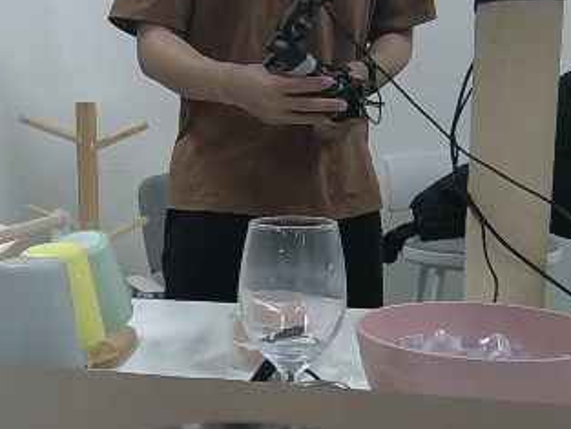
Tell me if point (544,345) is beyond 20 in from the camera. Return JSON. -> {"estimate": true}
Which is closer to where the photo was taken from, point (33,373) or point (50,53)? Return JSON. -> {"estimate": "point (33,373)"}
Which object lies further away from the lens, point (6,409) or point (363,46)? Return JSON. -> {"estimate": "point (363,46)"}
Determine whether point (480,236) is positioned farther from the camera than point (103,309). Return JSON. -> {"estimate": true}
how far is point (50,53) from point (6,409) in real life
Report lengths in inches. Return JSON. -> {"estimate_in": 85.5}
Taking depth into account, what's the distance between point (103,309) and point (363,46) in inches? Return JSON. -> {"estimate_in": 35.7}
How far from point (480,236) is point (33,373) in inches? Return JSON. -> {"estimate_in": 26.7}
